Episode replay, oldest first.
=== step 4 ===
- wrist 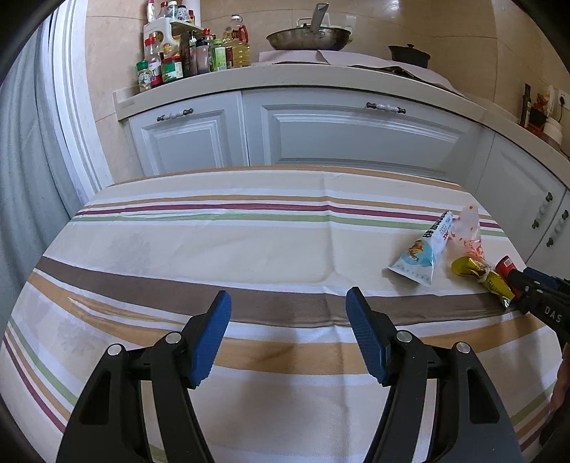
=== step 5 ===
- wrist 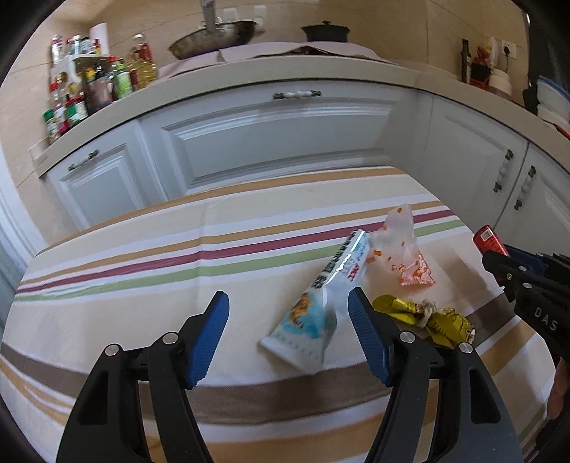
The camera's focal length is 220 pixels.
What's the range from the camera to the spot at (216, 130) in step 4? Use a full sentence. The spot at (216, 130) in step 4 is at a depth of 53.9 cm.
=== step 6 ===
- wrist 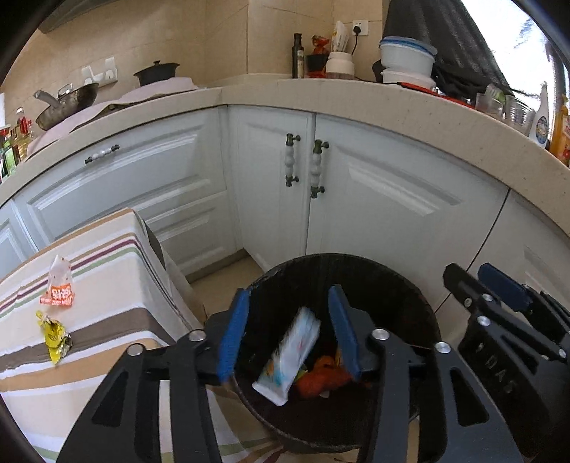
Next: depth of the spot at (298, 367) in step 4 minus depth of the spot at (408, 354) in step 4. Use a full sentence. The offset in depth of the spot at (298, 367) in step 4 relative to the spot at (408, 354) in step 4 is 6.0 cm.
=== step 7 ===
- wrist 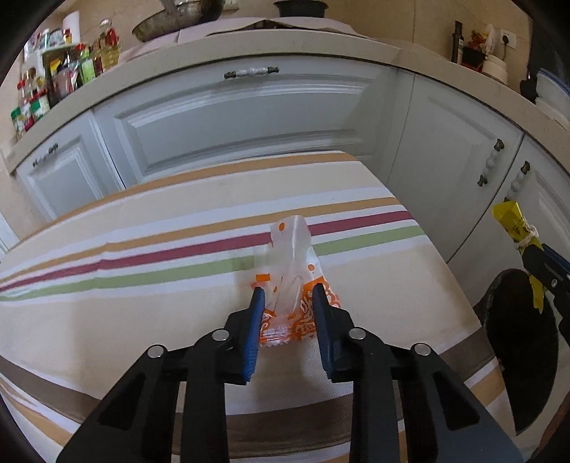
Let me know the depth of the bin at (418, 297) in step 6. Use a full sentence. The bin at (418, 297) in step 6 sits 26.3 cm from the camera.
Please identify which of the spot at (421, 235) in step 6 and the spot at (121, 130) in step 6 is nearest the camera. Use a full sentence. Comparing the spot at (421, 235) in step 6 and the spot at (121, 130) in step 6, the smaller distance from the camera belongs to the spot at (421, 235) in step 6.
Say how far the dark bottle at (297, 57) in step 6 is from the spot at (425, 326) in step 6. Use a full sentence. In the real scene, the dark bottle at (297, 57) in step 6 and the spot at (425, 326) in step 6 are separated by 90.8 cm, point to point.
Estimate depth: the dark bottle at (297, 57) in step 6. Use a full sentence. The distance from the camera to the dark bottle at (297, 57) in step 6 is 61.8 cm.
